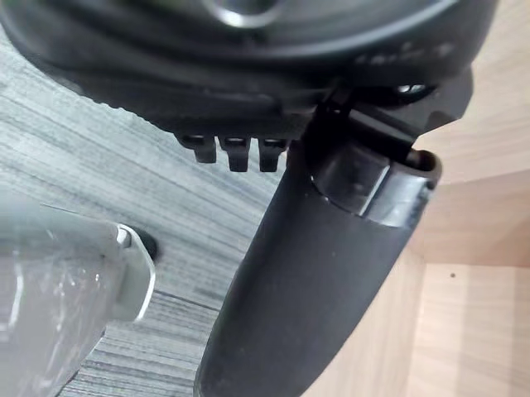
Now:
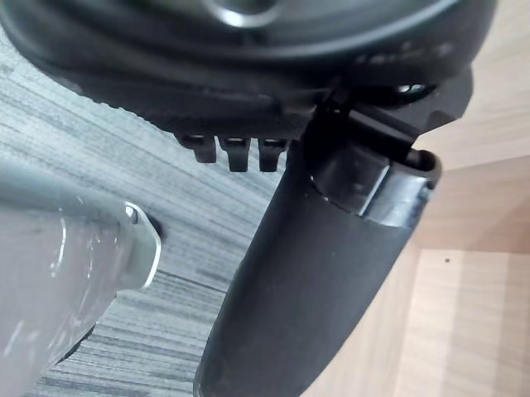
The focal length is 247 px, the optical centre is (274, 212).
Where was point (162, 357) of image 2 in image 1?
[157, 383]
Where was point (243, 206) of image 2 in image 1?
[242, 221]
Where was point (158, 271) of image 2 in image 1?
[154, 292]
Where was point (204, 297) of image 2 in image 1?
[202, 317]
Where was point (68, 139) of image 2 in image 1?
[62, 155]
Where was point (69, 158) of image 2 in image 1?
[63, 174]
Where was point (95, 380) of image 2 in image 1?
out of view
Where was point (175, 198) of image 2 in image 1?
[172, 214]
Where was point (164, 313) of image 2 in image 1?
[159, 336]
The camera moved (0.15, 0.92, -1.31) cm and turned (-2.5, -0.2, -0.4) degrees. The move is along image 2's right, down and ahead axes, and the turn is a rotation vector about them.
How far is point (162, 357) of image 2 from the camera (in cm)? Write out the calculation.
Match in image 1: (157, 383)
Lens distortion: small
Corrected for the turn = (157, 383) rotated by (2.5, 0.2, 0.4) degrees = (160, 366)
Shift in y = 366 − 357 = 9 px, too small to triangulate
Estimated depth ≈ 44.0 cm
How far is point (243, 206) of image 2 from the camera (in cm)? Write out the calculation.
Match in image 1: (242, 221)
Lens distortion: small
Corrected for the turn = (242, 221) rotated by (2.5, 0.2, 0.4) degrees = (243, 210)
Shift in y = 210 − 206 = 4 px, too small to triangulate
Estimated depth ≈ 54.0 cm
